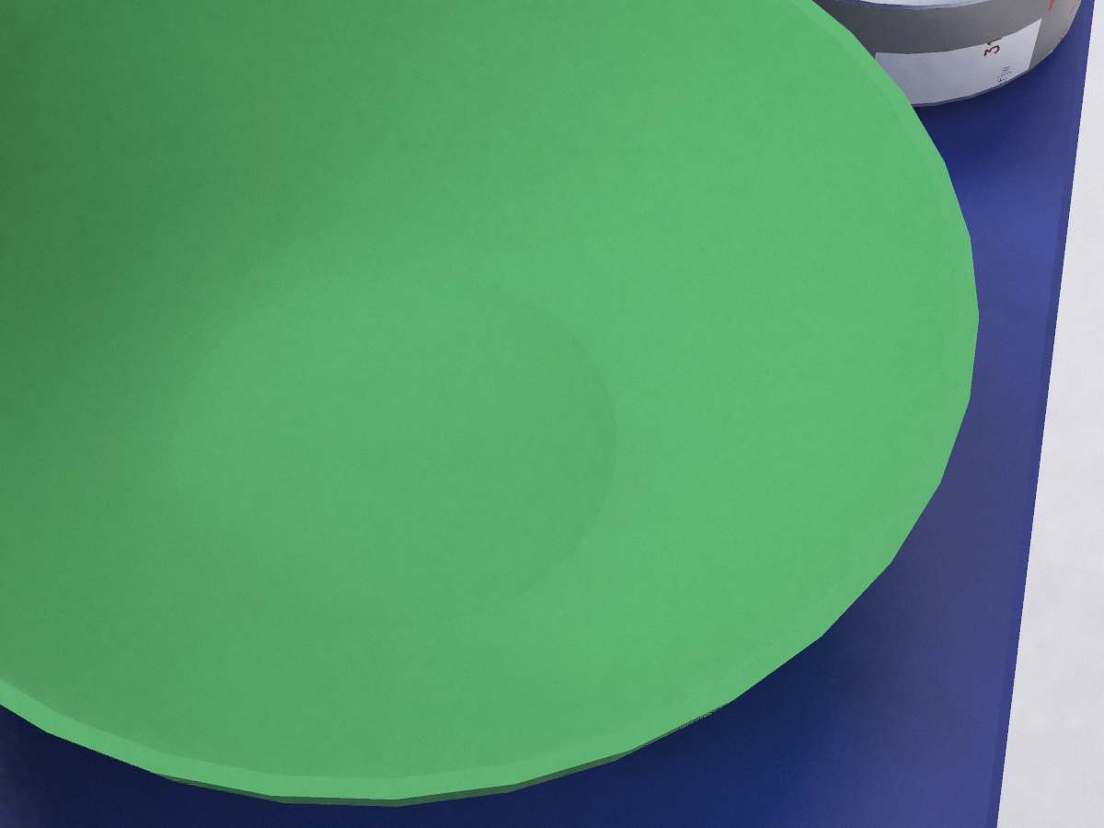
Distance from the bowl located at (451, 375) to the spot at pixel (327, 86)?
Answer: About 2.4 in, straight-line.
Distance from the spot at pixel (387, 145) to the spot at pixel (672, 630)?
Answer: About 4.6 in, straight-line.
Distance from the spot at pixel (756, 422) to the spot at pixel (158, 408)?
Answer: About 4.1 in, straight-line.
